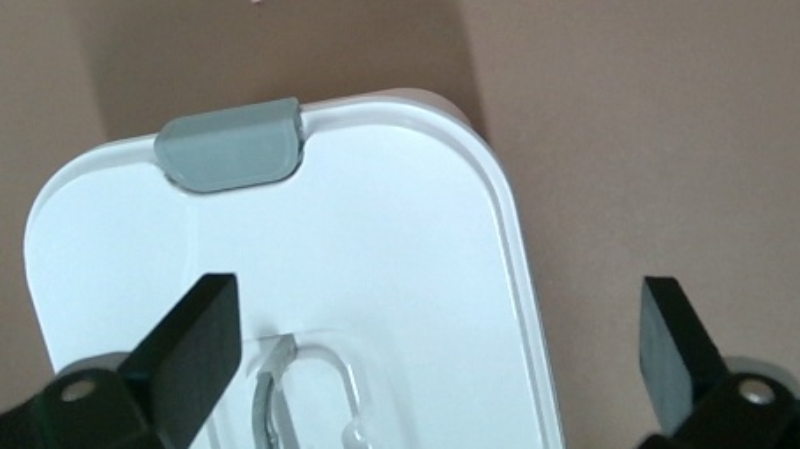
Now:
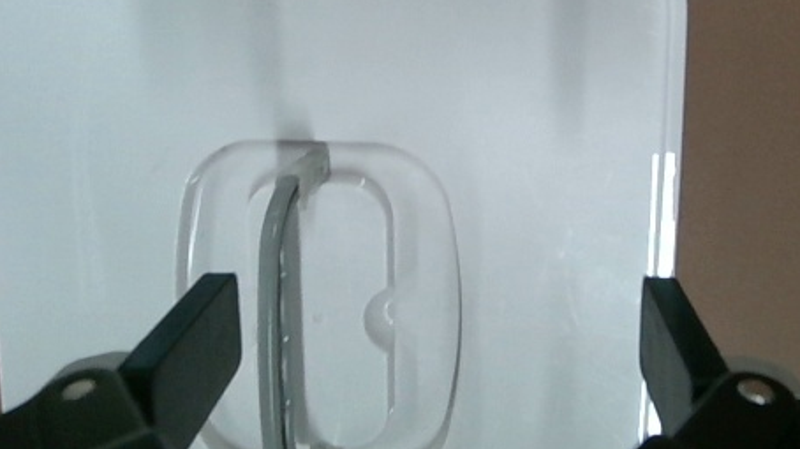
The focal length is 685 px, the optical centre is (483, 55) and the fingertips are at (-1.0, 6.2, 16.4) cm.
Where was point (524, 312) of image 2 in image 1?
[450, 420]
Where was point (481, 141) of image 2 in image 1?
[393, 314]
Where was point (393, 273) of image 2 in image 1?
[356, 407]
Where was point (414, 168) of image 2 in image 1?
[353, 337]
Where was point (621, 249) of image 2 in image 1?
[506, 369]
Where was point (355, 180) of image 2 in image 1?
[314, 354]
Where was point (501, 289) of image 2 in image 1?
[430, 407]
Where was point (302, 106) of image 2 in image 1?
[267, 315]
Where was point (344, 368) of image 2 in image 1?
out of view
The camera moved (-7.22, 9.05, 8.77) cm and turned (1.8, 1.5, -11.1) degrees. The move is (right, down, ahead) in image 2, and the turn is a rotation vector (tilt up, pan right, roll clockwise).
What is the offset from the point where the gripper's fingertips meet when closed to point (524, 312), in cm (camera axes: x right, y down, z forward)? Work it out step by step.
Match in image 1: (450, 420)
Lens distortion: small
Corrected for the turn = (450, 420) rotated by (-1.8, -1.5, 11.1) degrees = (358, 434)
Disparity in x = 358 - 524 = -166 px
Pixels from centre = 358 - 483 = -125 px
Depth = (focal length * move right - pixels from centre * move ahead) / disparity = (685 * (-7.22) - (-125) * 8.77) / (-166) = (-4945.7 - (-1096.25)) / (-166) = -3849.45 / (-166) = 23.2 cm
Right of the camera = (x - centre x) * depth / focal length = (524 - 483) * 23.2 / 685 = 1.4 cm
Down from the camera = (y - centre y) * depth / focal length = (312 - 55) * 23.2 / 685 = 8.7 cm
From the fingertips = (right, down, depth) - fingertips = (1.4, 8.7, 23.2) - (-1.0, 6.2, 16.4) = (2.4, 2.5, 6.8) cm
If I closed now, would that point be between the fingertips? no
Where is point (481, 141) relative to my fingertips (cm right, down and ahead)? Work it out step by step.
Match in image 1: (393, 314)
Lens distortion: small
Corrected for the turn = (393, 314) rotated by (-1.8, -1.5, 11.1) degrees = (322, 316)
Disparity in y = 316 - 141 = 175 px
Pixels from centre = 316 - 55 = 261 px
Depth = (focal length * move down - pixels from centre * move ahead) / disparity = (685 * 9.05 - 261 * 8.77) / 175 = (6199.25 - 2288.97) / 175 = 3910.28 / 175 = 22.3 cm
Right of the camera = (x - centre x) * depth / focal length = (481 - 483) * 22.3 / 685 = -0.1 cm
Down from the camera = (y - centre y) * depth / focal length = (141 - 55) * 22.3 / 685 = 2.8 cm
From the fingertips = (right, down, depth) - fingertips = (-0.1, 2.8, 22.3) - (-1.0, 6.2, 16.4) = (0.9, -3.4, 5.9) cm
If I closed now, would that point be between the fingertips? no
